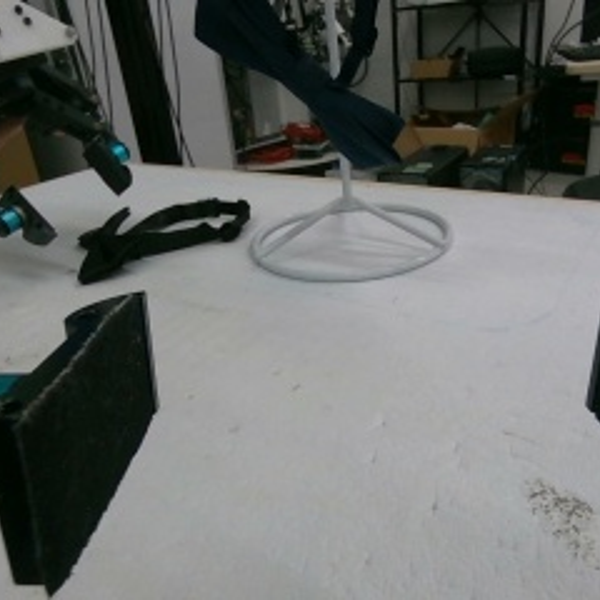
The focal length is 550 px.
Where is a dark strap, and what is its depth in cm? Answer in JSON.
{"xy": [111, 246], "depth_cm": 36.7}
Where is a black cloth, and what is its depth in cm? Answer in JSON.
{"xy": [238, 28], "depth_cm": 24.6}
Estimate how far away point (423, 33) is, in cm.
307.6
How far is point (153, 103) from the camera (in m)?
1.459
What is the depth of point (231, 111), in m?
3.075
